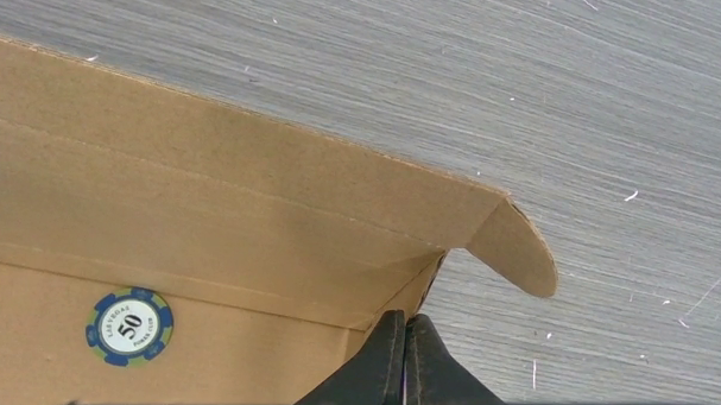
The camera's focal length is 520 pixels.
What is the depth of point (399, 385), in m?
0.10
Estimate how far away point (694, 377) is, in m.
0.33
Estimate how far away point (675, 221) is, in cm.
34.4
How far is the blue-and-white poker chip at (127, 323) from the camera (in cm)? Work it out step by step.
Real size ≈ 4.0 cm
Edges: (102, 298), (157, 354)
Size in pixels = √((157 − 102)² + (354 − 298)²) = 78 px
Distance = focal length × real size / size in pixels = 520 × 4.0 / 78 = 26.7 cm
